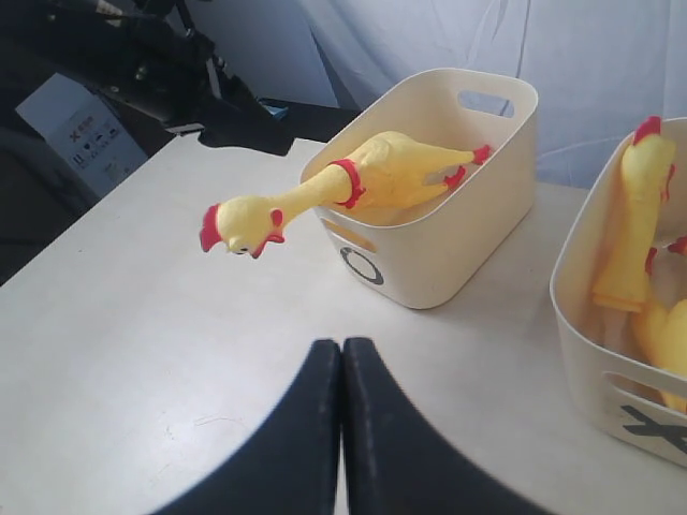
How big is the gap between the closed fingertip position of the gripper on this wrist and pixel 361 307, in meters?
0.495

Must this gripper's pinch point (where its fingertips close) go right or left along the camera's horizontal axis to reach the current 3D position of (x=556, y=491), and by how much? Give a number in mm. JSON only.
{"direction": "right", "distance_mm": 170}

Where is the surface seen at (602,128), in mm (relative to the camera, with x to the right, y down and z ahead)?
(354, -146, 724)

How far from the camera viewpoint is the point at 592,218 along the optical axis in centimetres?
43.2

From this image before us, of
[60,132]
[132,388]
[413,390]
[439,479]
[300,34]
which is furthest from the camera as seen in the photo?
[60,132]

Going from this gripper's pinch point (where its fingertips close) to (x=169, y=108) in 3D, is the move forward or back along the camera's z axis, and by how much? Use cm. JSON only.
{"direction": "forward", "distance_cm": 23.1}

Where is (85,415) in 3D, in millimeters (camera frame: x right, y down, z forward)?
(-302, 212, 629)

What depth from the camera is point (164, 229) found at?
0.853m

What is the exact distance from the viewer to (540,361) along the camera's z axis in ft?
1.641

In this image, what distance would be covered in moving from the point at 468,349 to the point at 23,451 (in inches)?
20.67

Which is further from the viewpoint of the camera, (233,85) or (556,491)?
(556,491)

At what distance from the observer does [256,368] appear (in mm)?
598

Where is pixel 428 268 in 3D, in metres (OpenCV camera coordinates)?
(0.086, 0.033, 0.520)

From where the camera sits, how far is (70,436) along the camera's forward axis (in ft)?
2.016

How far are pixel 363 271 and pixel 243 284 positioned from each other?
0.192m

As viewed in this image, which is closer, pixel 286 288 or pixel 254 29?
pixel 286 288

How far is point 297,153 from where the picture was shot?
88.2 cm

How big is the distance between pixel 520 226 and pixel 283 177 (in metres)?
0.385

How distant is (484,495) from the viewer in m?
0.061

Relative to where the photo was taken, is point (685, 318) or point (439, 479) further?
point (685, 318)

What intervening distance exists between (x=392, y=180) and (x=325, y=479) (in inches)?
19.98

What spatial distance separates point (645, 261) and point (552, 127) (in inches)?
14.49

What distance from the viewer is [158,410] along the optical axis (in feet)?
1.968

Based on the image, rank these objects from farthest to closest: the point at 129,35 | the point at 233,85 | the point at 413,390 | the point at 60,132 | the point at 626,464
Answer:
the point at 60,132
the point at 413,390
the point at 626,464
the point at 233,85
the point at 129,35

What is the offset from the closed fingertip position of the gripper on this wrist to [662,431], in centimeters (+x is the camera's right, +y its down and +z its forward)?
(22.6, 10.6, 25.4)

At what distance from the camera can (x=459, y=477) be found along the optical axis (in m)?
0.065

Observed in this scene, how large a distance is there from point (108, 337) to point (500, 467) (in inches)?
20.49
